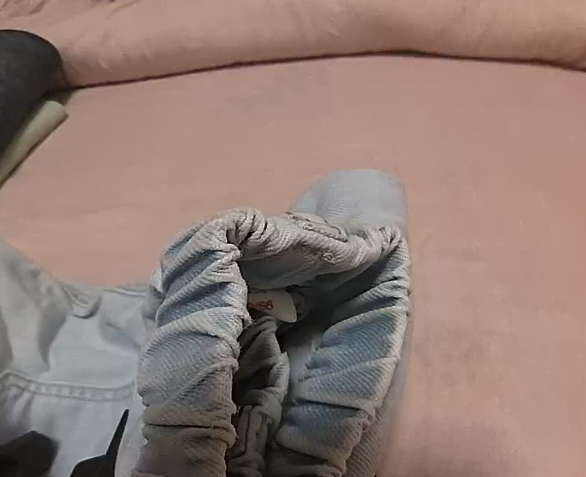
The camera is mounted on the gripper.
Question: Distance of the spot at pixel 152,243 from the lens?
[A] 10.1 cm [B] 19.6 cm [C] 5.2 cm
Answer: B

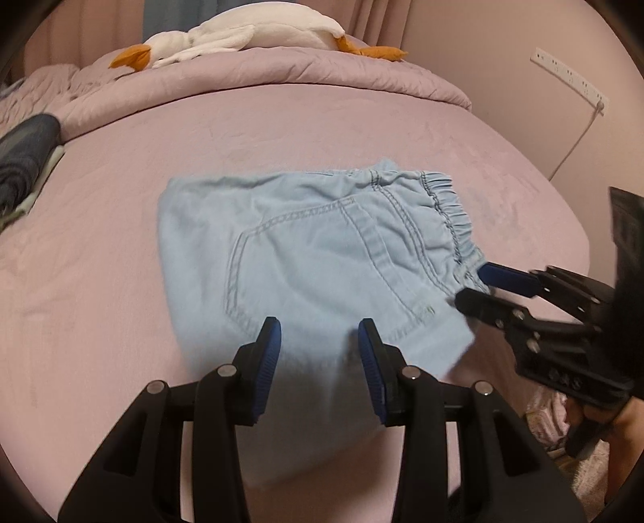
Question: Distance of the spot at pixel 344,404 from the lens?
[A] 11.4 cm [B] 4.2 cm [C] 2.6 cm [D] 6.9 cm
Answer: A

